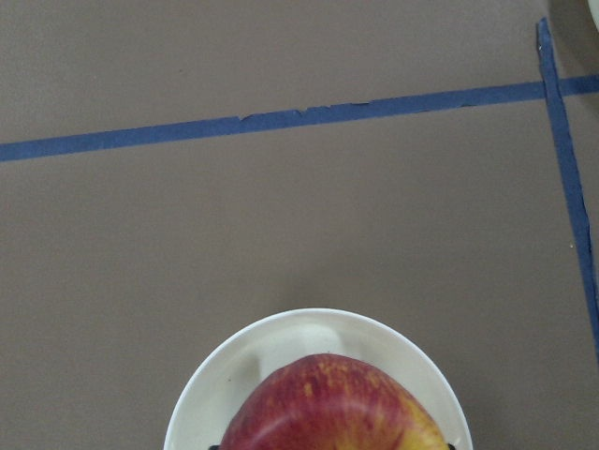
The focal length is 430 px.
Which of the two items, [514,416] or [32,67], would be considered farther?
[32,67]

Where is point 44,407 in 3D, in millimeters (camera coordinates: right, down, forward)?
(-130, 92, 220)

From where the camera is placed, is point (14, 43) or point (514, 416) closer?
point (514, 416)

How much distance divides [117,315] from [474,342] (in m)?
0.182

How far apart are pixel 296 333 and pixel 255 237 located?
5.3 cm

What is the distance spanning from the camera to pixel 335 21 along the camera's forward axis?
23.8 cm

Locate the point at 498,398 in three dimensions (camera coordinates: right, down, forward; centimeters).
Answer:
(9.9, 8.5, 21.5)

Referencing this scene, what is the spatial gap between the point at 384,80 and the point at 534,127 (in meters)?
0.083

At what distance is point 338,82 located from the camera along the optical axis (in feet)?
0.769

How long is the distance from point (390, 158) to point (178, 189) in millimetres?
114

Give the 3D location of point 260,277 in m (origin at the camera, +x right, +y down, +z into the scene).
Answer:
(-0.020, 0.026, 0.224)

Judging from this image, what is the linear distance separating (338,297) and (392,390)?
2.78 inches

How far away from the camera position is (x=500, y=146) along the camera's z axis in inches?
9.01

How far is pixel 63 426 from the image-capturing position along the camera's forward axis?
0.219 m

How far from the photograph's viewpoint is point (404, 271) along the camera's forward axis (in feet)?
0.732

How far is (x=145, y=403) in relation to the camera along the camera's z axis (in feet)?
0.719

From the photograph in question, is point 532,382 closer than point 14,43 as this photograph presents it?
Yes

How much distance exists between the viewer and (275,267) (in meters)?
0.225

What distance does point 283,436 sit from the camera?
142mm

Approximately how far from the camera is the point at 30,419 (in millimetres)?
219

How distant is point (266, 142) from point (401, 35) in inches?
3.72
